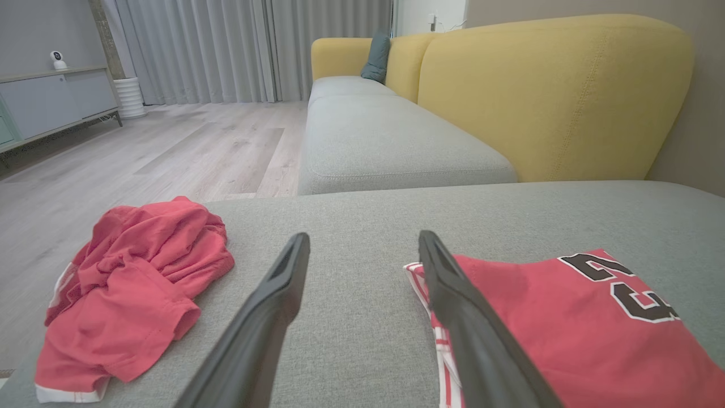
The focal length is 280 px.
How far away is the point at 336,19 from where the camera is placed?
318.7 cm

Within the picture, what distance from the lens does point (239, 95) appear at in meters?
3.42

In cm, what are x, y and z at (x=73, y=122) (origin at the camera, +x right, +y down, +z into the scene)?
(-210.5, -68.6, 190.0)

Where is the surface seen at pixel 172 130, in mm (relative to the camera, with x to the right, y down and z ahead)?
(-1601, -726, 2283)

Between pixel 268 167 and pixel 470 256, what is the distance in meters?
1.49

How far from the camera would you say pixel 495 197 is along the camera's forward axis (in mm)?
454

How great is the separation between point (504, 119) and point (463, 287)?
0.89 meters

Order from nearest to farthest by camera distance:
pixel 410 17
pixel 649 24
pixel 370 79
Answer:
pixel 649 24
pixel 370 79
pixel 410 17

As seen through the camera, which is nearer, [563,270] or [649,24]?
[563,270]

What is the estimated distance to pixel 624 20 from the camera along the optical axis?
1.750 feet

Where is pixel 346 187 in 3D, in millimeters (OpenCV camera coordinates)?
(-38, -68, 643)

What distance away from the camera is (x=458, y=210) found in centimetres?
41.1

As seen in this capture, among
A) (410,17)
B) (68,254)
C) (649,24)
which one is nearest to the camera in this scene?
(649,24)

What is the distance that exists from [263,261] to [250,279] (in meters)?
0.03

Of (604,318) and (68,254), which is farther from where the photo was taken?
(68,254)

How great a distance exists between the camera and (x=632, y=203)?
1.428ft

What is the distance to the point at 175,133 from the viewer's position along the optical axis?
2222 millimetres

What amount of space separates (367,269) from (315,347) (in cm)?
10.0

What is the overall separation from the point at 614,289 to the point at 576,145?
53.8cm

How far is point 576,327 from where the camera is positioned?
0.21 m

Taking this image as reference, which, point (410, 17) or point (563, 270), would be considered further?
point (410, 17)

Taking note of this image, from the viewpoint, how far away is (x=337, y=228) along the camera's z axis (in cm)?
37.4

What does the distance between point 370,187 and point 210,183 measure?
3.562ft
